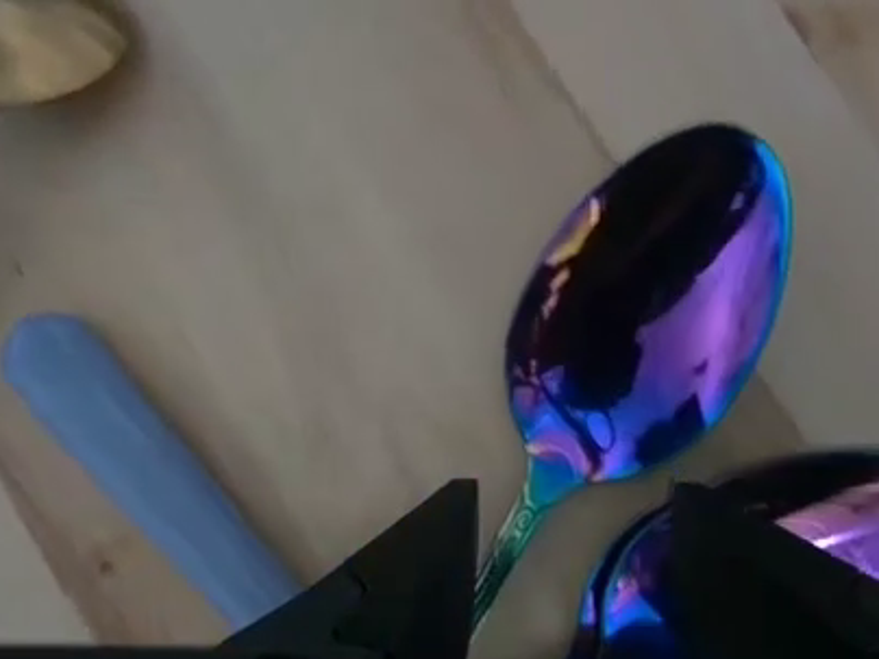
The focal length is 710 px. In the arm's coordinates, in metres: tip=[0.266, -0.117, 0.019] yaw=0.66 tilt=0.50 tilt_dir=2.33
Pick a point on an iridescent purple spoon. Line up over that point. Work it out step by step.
Iridescent purple spoon: pixel (655, 286)
Spot straight below the gripper: (583, 517)
Gap right in the image: about 0.012 m
Gap up in the image: about 0.039 m
Image right, in the arm's axes = (cos(yaw), sin(yaw)) = (cos(0.66), sin(0.66)) = (0.790, 0.613)
Image up, in the arm's axes = (-sin(yaw), cos(yaw)) = (-0.613, 0.790)
Move = gap right * image right + gap up * image up = 0.012 * (0.790, 0.613) + 0.039 * (-0.613, 0.790) = (-0.014, 0.038) m
Target = tip + move = (0.266, -0.117) + (-0.014, 0.038) = (0.252, -0.079) m
Distance to move = sqrt((-0.014)^2 + 0.038^2) = 0.040 m
Lined up already (within 0.02 m)? 0.040 >= 0.02, so no
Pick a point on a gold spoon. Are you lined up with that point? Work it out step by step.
Gold spoon: pixel (3, 53)
Spot straight below the gripper: (583, 517)
Gap right in the image: about -0.112 m
Gap up in the image: about 0.091 m
Image right, in the arm's axes = (cos(yaw), sin(yaw)) = (cos(0.66), sin(0.66)) = (0.790, 0.613)
Image up, in the arm's axes = (-sin(yaw), cos(yaw)) = (-0.613, 0.790)
Move = gap right * image right + gap up * image up = -0.112 * (0.790, 0.613) + 0.091 * (-0.613, 0.790) = (-0.144, 0.003) m
Target = tip + move = (0.266, -0.117) + (-0.144, 0.003) = (0.122, -0.114) m
Distance to move = sqrt((-0.144)^2 + 0.003^2) = 0.144 m
Lined up (within 0.02 m)? 0.144 >= 0.02, so no
